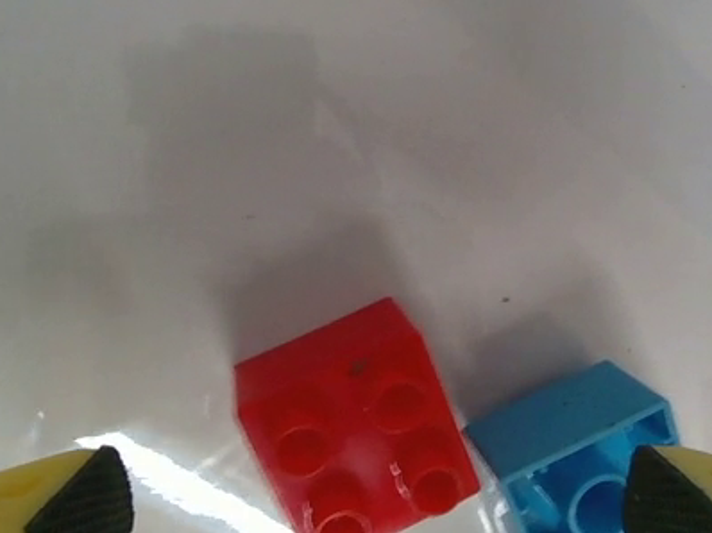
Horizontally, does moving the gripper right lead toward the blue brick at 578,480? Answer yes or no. yes
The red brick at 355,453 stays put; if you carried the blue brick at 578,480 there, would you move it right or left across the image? left
